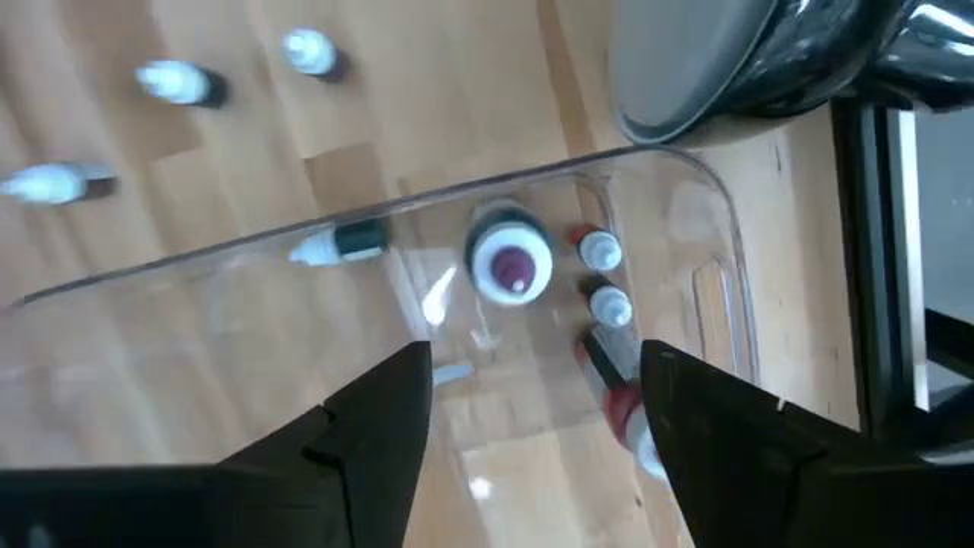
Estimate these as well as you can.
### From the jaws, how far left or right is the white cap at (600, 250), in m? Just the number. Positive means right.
0.037

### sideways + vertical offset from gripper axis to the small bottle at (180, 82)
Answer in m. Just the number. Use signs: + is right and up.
(-0.147, 0.060)

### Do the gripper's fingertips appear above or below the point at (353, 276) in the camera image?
below

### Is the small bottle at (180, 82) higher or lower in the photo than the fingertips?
higher

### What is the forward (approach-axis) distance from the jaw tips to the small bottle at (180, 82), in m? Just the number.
0.131

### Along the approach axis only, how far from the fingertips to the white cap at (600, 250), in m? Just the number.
0.124

